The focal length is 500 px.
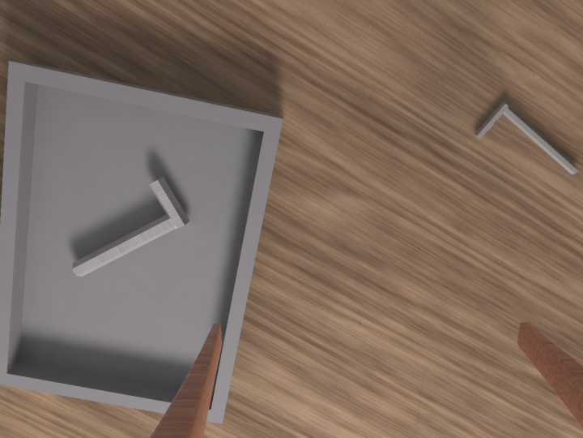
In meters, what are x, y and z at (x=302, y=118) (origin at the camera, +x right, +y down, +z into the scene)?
(0.005, -0.049, 0.247)

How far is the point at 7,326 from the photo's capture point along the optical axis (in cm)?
26.1

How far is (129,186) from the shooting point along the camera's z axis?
253mm

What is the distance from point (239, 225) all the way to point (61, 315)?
0.111m

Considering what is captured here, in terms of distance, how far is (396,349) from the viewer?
28.1 cm

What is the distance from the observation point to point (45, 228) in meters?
0.259

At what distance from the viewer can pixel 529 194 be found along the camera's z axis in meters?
0.257

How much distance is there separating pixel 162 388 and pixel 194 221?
10.0 cm

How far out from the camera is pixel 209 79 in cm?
24.2

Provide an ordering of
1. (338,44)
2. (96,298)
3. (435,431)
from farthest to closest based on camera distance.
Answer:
(435,431)
(96,298)
(338,44)

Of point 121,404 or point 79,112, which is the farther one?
point 121,404

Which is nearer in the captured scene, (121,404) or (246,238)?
(246,238)

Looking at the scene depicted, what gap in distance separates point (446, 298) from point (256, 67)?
0.158 meters

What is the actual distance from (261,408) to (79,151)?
174 mm

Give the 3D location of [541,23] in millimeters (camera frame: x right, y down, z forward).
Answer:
(117, -92, 235)

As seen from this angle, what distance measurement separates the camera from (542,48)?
23.8 centimetres

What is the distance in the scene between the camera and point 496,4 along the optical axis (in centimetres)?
23.3
